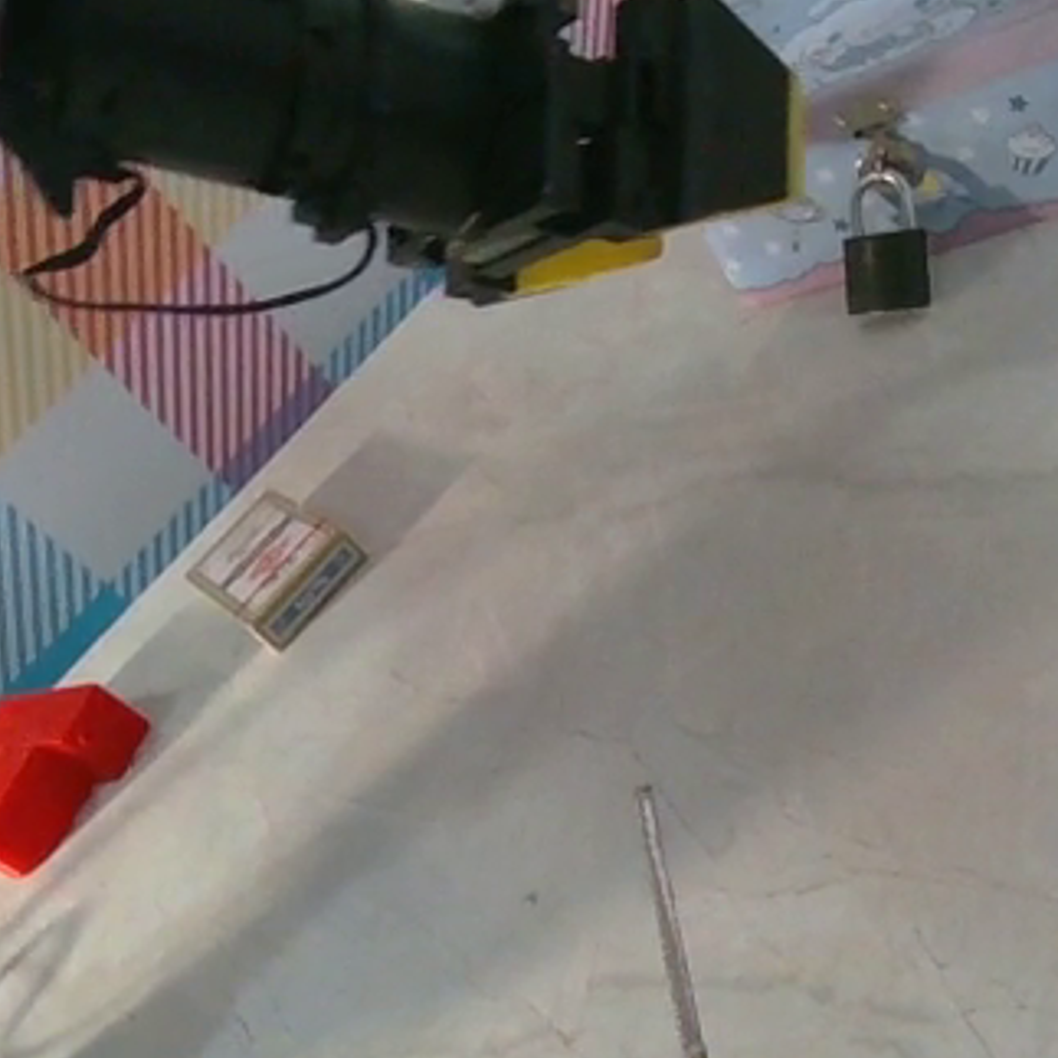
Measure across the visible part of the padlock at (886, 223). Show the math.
Actual span ≈ 5.1 cm
Edges: (886, 168), (886, 312)
Apparent span = 312 − 168 = 144 px
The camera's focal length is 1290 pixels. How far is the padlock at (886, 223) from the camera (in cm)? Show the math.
Depth = focal length × actual span / apparent span = 1290 × 5.1 / 144 = 45.7 cm
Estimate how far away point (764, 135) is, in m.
0.36
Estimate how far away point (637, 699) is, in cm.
43.1
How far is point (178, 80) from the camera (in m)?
0.29
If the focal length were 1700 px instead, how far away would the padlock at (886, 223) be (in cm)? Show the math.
Depth = focal length × actual span / apparent span = 1700 × 5.1 / 144 = 60.2 cm
